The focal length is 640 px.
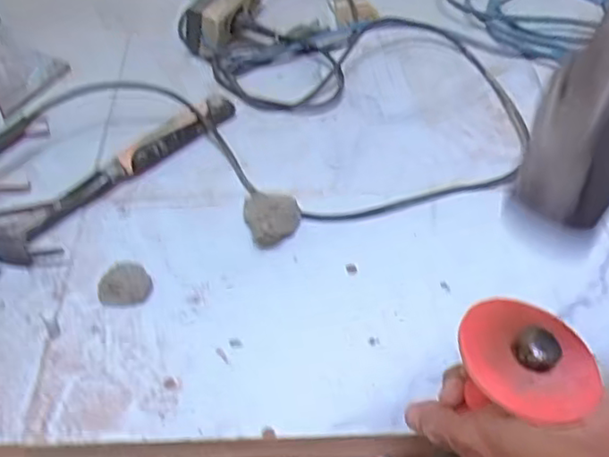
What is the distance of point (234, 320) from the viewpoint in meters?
0.542

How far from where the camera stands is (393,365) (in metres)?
0.517

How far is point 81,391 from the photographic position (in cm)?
50.0

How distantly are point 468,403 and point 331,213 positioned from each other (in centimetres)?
27.7

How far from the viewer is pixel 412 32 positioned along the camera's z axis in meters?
0.820

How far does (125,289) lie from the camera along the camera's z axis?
54.2 cm

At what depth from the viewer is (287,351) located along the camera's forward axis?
0.524 meters

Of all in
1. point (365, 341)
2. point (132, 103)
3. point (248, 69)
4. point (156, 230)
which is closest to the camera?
point (365, 341)

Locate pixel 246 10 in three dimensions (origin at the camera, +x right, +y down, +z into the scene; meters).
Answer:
(-0.072, -0.270, 0.792)

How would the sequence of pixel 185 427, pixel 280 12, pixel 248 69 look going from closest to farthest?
pixel 185 427 → pixel 248 69 → pixel 280 12

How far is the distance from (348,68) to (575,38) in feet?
1.041

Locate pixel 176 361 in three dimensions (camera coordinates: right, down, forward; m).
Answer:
(-0.103, 0.107, 0.517)

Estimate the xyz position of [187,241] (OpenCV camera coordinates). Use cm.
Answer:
(-10.9, 1.3, 59.9)

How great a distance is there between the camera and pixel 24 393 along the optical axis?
49.8 cm

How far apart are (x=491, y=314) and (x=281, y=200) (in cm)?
27.3

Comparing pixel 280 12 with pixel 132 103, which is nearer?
pixel 132 103

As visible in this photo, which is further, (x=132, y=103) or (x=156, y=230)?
(x=132, y=103)

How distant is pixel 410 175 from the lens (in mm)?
673

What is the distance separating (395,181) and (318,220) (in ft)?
0.331

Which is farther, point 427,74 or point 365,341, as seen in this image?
point 427,74

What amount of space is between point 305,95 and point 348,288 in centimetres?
26.2

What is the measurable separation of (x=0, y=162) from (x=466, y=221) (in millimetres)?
473

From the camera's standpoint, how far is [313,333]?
0.536m
